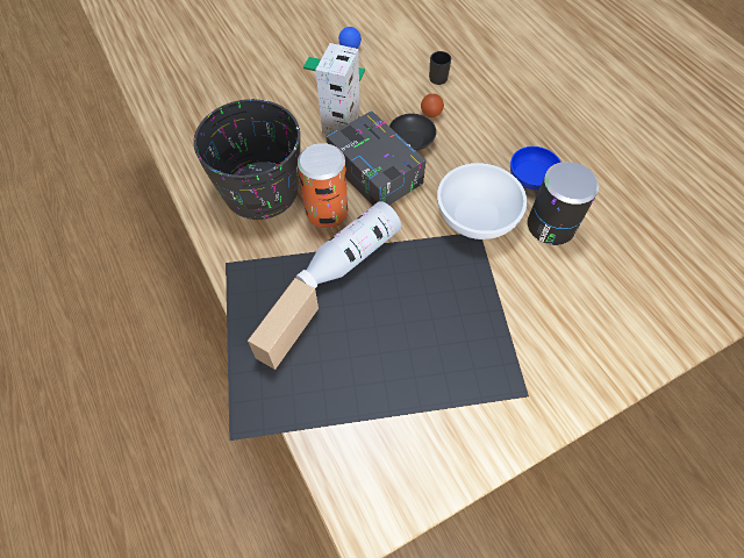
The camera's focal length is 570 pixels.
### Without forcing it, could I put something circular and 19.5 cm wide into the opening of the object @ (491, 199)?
no

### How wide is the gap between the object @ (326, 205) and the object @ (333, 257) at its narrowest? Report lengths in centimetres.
2.6

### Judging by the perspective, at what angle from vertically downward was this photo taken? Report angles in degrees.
30

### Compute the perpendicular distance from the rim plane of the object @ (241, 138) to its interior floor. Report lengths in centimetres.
11.5

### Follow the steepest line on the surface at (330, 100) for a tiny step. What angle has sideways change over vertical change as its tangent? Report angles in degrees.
0

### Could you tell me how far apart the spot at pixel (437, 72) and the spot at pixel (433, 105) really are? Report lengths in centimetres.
8.9

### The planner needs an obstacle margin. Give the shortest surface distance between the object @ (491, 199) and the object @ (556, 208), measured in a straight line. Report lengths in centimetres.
1.2

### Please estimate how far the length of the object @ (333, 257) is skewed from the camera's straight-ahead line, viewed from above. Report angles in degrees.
46

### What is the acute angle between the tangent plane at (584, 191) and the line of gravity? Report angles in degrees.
89

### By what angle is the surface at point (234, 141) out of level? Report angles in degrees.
81

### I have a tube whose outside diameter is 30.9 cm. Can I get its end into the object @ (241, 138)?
no

